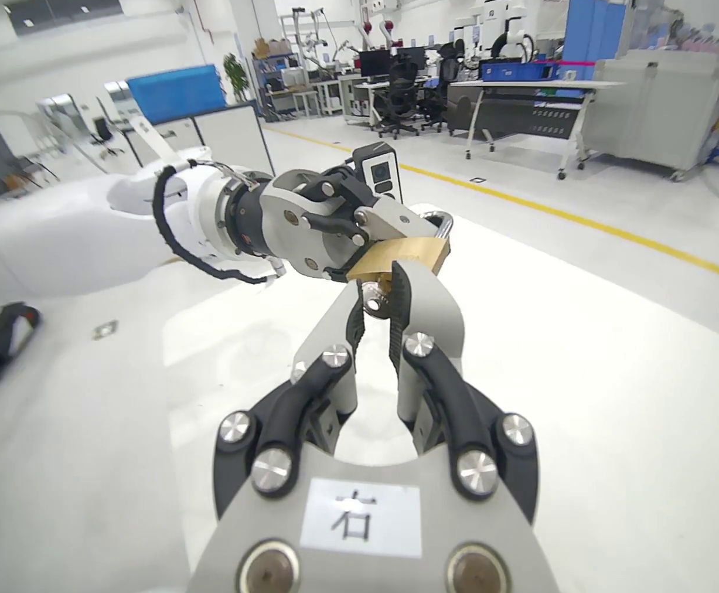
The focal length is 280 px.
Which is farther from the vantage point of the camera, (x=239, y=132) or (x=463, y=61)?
(x=463, y=61)

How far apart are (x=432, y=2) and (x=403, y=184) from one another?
531.1cm

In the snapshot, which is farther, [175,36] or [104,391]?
[175,36]

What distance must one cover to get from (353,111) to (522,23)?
2.98 metres

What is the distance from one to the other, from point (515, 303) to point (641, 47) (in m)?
3.43

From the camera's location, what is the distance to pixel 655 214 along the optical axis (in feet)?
5.53

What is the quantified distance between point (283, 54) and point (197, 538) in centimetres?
658.9

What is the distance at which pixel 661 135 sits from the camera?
1993mm

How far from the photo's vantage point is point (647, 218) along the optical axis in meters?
1.67

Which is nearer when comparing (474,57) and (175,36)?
(474,57)

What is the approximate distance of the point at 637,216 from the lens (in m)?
1.71

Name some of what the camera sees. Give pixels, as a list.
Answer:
- key [372, 291]
- lock [407, 255]

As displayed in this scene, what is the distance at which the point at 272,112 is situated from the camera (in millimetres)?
5295

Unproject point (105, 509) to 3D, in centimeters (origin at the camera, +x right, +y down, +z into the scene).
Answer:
(-28.2, 23.7, 29.2)

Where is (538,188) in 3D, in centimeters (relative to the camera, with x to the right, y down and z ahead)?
(152.3, -90.6, 219.8)

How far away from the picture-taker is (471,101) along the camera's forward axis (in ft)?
10.63

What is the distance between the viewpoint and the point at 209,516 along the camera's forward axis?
0.869ft

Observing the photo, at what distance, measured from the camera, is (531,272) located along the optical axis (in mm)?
428
